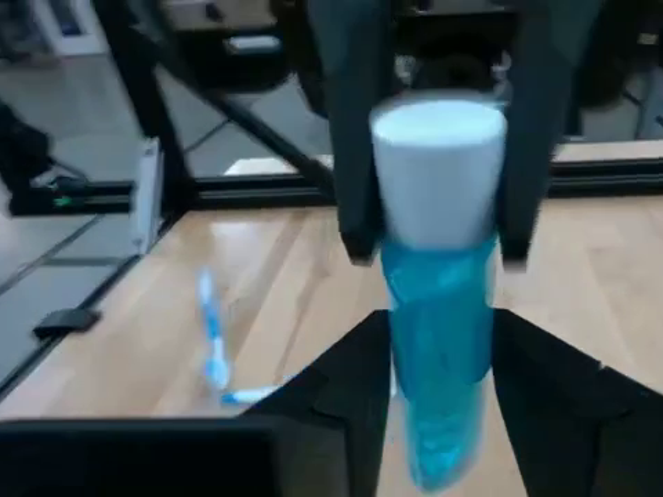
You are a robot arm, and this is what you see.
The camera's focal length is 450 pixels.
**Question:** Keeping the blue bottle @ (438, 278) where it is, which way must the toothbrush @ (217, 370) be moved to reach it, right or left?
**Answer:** right

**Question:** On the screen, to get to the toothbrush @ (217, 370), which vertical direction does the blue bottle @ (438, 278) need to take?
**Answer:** down

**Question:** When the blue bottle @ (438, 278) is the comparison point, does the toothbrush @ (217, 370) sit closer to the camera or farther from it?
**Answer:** farther

